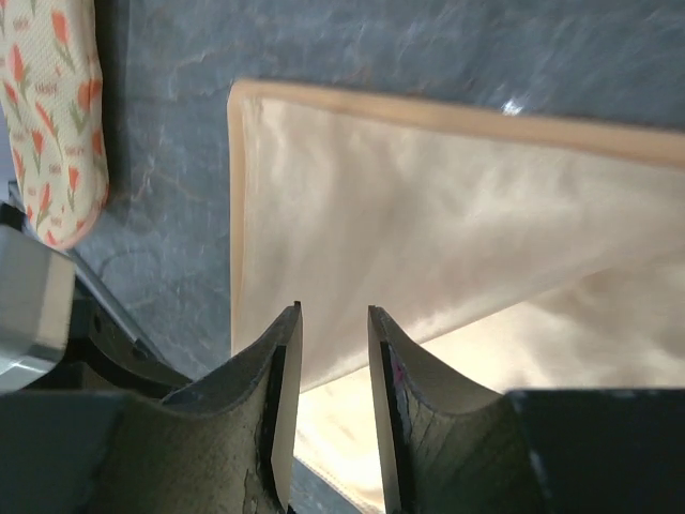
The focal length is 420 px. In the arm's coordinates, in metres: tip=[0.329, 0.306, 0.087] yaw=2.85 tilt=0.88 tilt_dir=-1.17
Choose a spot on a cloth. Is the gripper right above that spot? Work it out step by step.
Cloth: pixel (50, 96)
Going straight down, the gripper lands at: (425, 274)
Error right in the image: about -0.308 m
Error up in the image: about 0.107 m
Image right, in the arm's axes = (cos(yaw), sin(yaw)) = (cos(2.85), sin(2.85)) = (-0.958, 0.287)
Image up, in the arm's axes = (-sin(yaw), cos(yaw)) = (-0.287, -0.958)
Move = error right * image right + error up * image up = -0.308 * (-0.958, 0.287) + 0.107 * (-0.287, -0.958) = (0.264, -0.191) m
New position = tip + move = (0.329, 0.306) + (0.264, -0.191) = (0.593, 0.115) m
Length of the move = sqrt(0.264^2 + (-0.191)^2) = 0.326 m
Lined up (within 0.02 m)? 0.326 >= 0.02, so no
